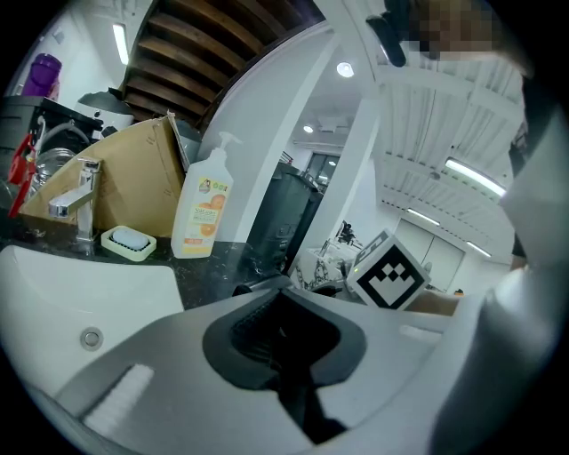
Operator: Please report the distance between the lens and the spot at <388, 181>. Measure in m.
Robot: 2.968 metres
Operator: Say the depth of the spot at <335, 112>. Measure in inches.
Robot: 137.7 inches
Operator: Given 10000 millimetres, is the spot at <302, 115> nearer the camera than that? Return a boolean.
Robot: True
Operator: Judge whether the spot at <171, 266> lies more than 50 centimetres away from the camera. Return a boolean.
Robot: False
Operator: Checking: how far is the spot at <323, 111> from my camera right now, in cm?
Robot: 369.6 centimetres
